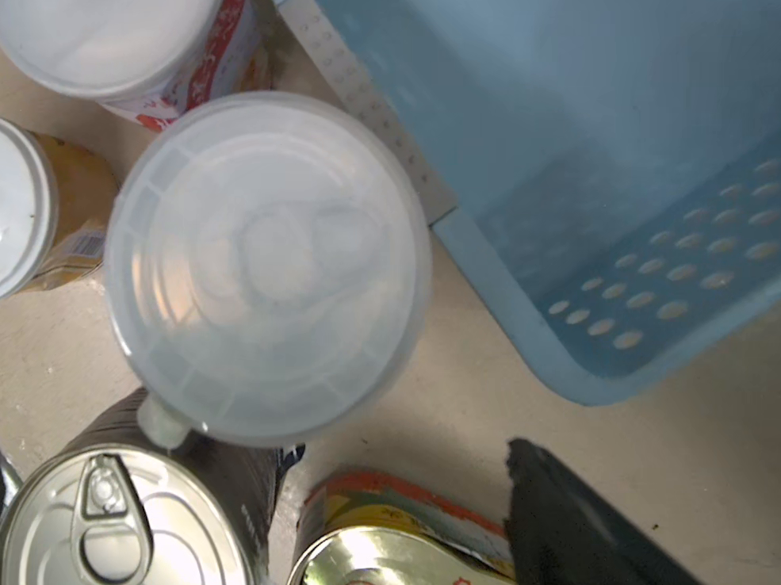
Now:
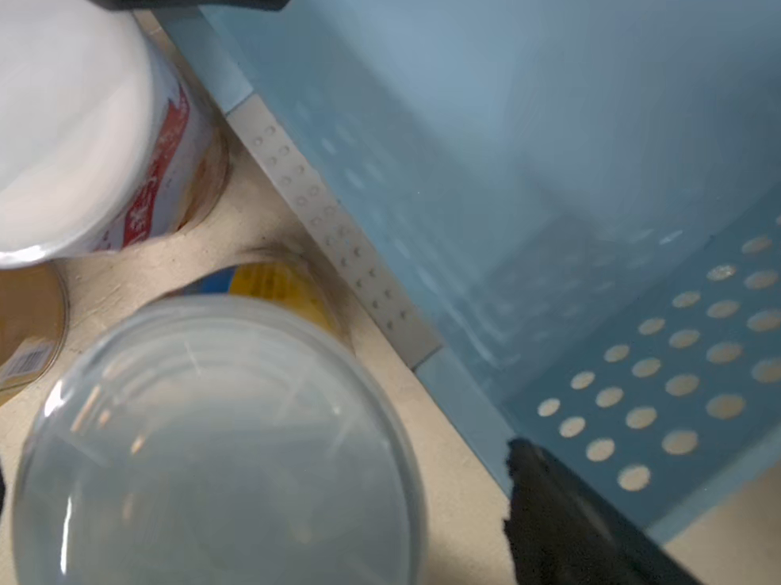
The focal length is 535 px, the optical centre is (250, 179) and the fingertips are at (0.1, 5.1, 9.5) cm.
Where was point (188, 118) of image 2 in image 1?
[243, 4]
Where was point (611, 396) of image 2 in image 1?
[616, 290]
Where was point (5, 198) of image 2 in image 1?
[97, 41]
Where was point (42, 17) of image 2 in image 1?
out of view
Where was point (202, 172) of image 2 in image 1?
[252, 73]
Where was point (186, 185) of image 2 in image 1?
[239, 78]
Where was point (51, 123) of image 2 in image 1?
out of view
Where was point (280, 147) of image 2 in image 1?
[323, 34]
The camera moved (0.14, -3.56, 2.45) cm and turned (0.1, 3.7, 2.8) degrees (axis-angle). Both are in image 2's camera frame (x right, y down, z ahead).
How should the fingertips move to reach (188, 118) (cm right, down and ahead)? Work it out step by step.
Match in image 1: (243, 4)
Lens distortion: small, but non-square pixels can throw off triangulation
Estimated depth ≈ 14.9 cm
Right of the camera = (x - centre x) · depth / focal length = (188 - 250) · 14.9 / 535 = -1.7 cm
Down from the camera = (y - centre y) · depth / focal length = (118 - 179) · 14.9 / 535 = -1.7 cm
From the fingertips = (right, down, depth) - fingertips = (-1.7, -1.7, 14.9) - (0.1, 5.1, 9.5) = (-1.8, -6.8, 5.4) cm
Between the fingers? no
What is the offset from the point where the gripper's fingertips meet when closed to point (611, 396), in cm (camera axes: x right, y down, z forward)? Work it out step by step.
Match in image 1: (616, 290)
Lens distortion: small
Without the rotation = (616, 290) rotated by (-0.1, -3.7, -2.8) degrees = (572, 270)
Parallax in y = 270 - 396 = -126 px
Pixels from centre = 270 - 179 = 91 px
Depth = (focal length · move down - pixels from centre · move ahead) / parallax = (535 · (-3.56) - 91 · 2.45) / (-126) = (-1904.6 - 222.95) / (-126) = -2127.55 / (-126) = 16.9 cm
Right of the camera ≈ 11.5 cm
Down from the camera ≈ 6.4 cm
From the fingertips = (right, down, depth) - fingertips = (11.5, 6.4, 16.9) - (0.1, 5.1, 9.5) = (11.4, 1.3, 7.4) cm
Between the fingers? no
